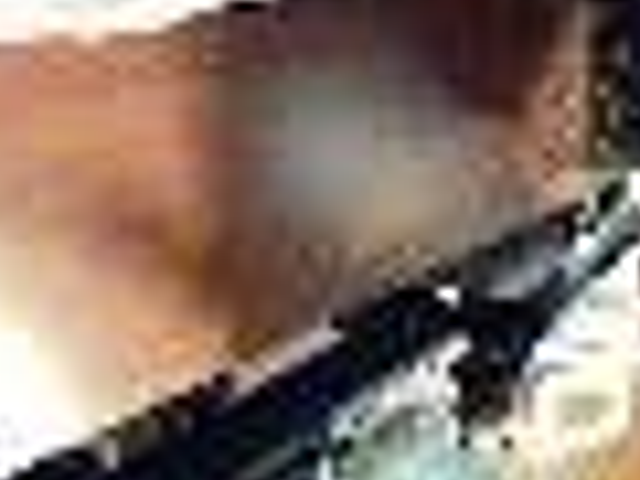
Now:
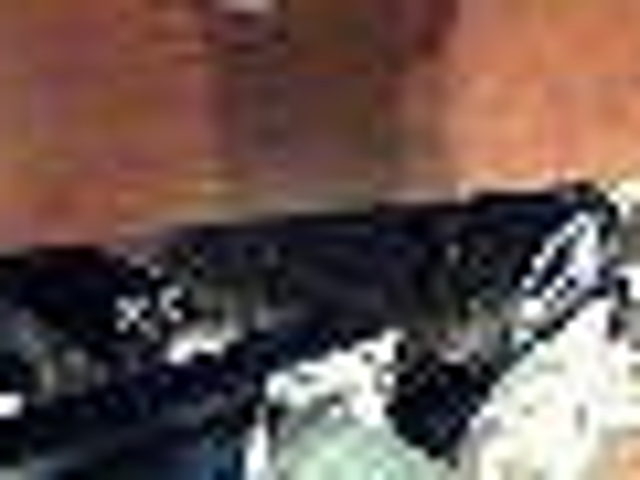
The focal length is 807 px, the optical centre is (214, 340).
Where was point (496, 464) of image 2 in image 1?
[554, 398]
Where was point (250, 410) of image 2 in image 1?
[314, 453]
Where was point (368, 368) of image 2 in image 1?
[430, 380]
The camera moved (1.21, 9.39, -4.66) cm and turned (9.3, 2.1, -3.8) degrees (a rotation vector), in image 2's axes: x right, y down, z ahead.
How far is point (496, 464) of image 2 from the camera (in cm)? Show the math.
Same point in image 1: (554, 398)
Lens distortion: too large to triangulate
Depth by eye: about 95.2 cm
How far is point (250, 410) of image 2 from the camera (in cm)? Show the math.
Same point in image 1: (314, 453)
Lens distortion: small
With the camera's turn undone = (314, 453) rotated by (-9.3, -2.1, 3.8) degrees = (275, 596)
Shift in y = 596 - 410 = 186 px
Pixels from centre = 596 - 340 = 256 px
Depth = (focal length * move down - pixels from centre * move ahead) / shift = (807 * 9.39 - 256 * (-4.66)) / 186 = (7577.73 - (-1192.96)) / 186 = 8770.69 / 186 = 47.2 cm
